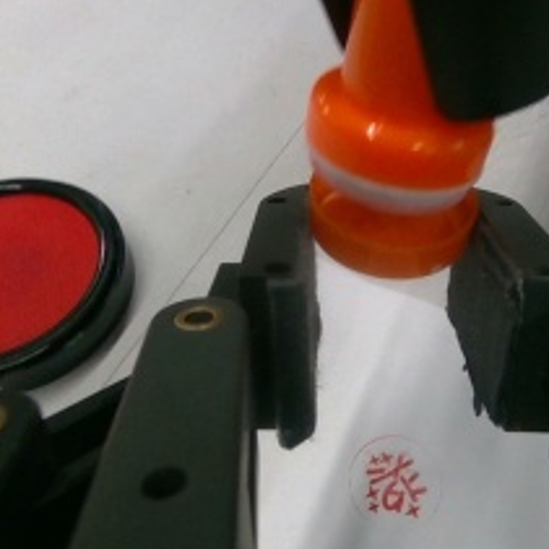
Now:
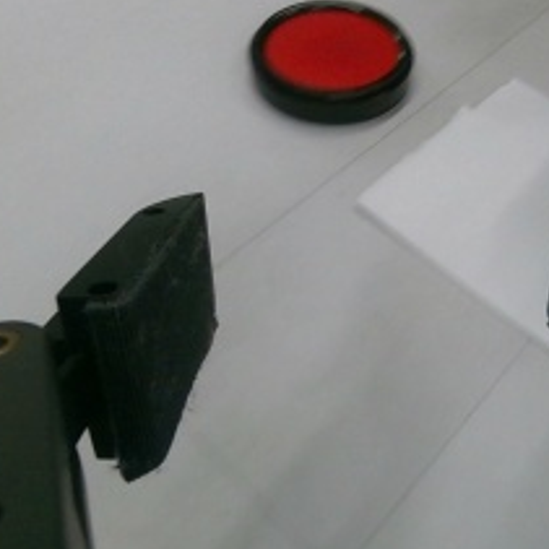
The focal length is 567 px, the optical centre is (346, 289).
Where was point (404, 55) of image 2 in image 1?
[107, 258]
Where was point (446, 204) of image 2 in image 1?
hidden
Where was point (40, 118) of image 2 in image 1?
out of view
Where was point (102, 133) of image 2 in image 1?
out of view
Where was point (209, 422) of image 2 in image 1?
out of view
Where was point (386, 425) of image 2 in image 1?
out of view
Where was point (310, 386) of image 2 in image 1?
out of view
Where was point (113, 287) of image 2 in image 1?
on the gripper
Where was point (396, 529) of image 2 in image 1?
out of view
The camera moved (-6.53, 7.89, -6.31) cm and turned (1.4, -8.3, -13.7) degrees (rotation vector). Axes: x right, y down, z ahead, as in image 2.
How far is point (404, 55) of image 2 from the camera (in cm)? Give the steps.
In image 1: (107, 258)
Lens distortion: small
With the camera's turn undone = (107, 258) rotated by (-1.4, 8.3, 13.7) degrees = (210, 229)
Disparity in x = 210 - 404 = -194 px
Pixels from centre = 210 - 346 = -136 px
Depth = (focal length * move right - pixels from centre * move ahead) / disparity = (567 * (-6.53) - (-136) * (-6.31)) / (-194) = (-3702.51 - 858.16) / (-194) = -4560.67 / (-194) = 23.5 cm
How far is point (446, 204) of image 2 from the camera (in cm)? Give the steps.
In image 1: hidden, so can't triangulate
Depth by eye: about 20.7 cm
